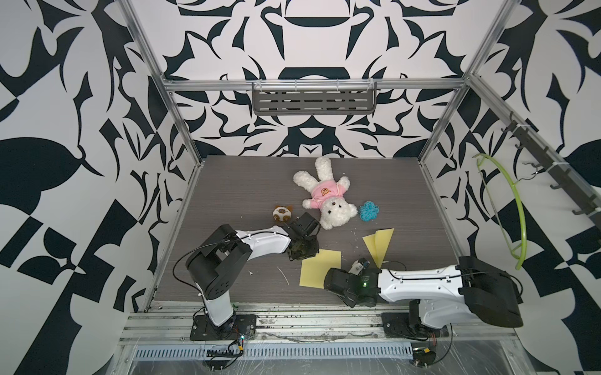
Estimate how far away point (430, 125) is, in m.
1.126
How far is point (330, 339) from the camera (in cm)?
73.5
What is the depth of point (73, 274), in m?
0.578
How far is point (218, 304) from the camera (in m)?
0.562
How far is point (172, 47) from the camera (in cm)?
84.4
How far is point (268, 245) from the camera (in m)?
0.572
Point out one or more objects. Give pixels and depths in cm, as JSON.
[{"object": "green clothes hanger", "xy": [512, 252], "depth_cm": 68.9}, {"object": "white slotted cable duct", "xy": [331, 350], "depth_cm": 71.7}, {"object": "teal yarn bundle", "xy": [368, 212], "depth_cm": 100.0}, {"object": "grey perforated metal shelf", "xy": [295, 97], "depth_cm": 95.5}]
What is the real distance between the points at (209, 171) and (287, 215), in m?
0.514
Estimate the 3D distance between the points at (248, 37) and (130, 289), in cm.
93.5
